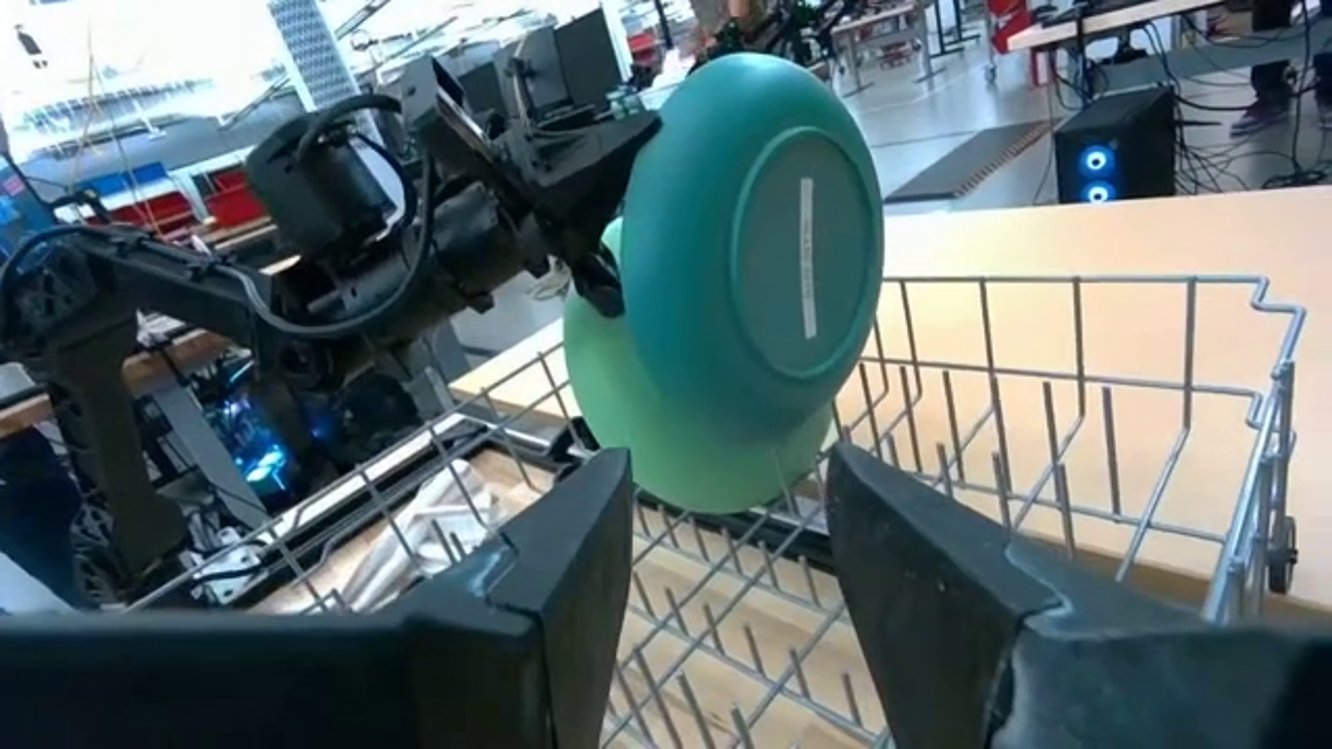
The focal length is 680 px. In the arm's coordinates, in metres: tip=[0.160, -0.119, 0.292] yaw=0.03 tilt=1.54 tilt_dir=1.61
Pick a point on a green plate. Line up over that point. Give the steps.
Green plate: at (752, 269)
Where the gripper would land: below the picture
Gap right in the picture ≈ 0.025 m
Gap up in the picture ≈ 0.255 m
Picture right, in the arm's axes = (cos(yaw), sin(yaw)) = (cos(0.03), sin(0.03)) = (1.000, 0.030)
Picture up, in the arm's axes = (-sin(yaw), cos(yaw)) = (-0.030, 1.000)
Move = gap right * picture right + gap up * picture up = 0.025 * (1.000, 0.030) + 0.255 * (-0.030, 1.000) = (0.017, 0.256) m
Target = tip + move = (0.160, -0.119) + (0.017, 0.256) = (0.177, 0.137) m
Length of the move = sqrt(0.017^2 + 0.256^2) = 0.257 m
Lined up before the move (within 0.02 m)? 0.257 >= 0.02, so no
